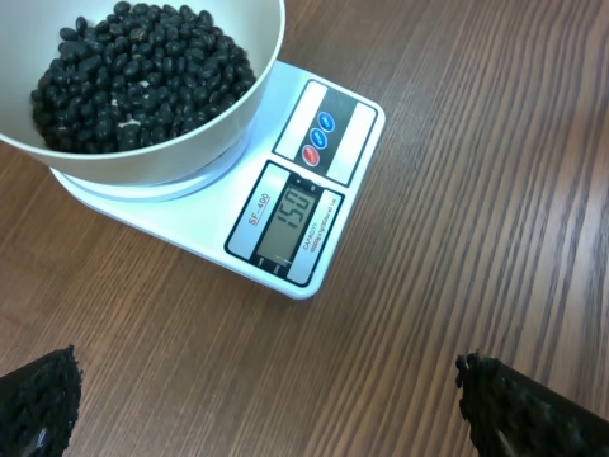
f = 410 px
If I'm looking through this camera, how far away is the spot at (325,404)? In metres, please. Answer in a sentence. The spot at (325,404) sits 0.242 metres from the camera.
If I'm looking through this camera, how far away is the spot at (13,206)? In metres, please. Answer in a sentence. The spot at (13,206) sits 0.264 metres from the camera.
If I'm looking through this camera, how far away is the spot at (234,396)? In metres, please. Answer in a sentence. The spot at (234,396) sits 0.239 metres from the camera.
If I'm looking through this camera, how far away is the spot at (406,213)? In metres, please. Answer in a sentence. The spot at (406,213) sits 0.289 metres from the camera.
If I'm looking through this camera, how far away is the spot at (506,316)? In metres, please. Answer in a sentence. The spot at (506,316) sits 0.271 metres from the camera.
